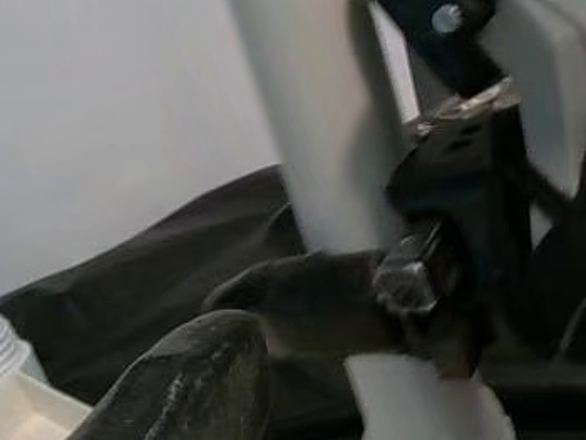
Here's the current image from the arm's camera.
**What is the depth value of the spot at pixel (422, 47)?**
6 in.

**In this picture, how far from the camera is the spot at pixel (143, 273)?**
The depth is 21 in.

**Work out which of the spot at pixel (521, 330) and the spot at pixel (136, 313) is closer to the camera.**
The spot at pixel (521, 330) sits closer.

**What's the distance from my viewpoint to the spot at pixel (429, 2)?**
It's 6 in away.

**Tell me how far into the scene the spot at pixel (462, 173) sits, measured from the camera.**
Approximately 6 in.

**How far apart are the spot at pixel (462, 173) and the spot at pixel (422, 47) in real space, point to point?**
Around 1 in, point to point.

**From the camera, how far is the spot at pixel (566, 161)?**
It's roughly 5 in from the lens.

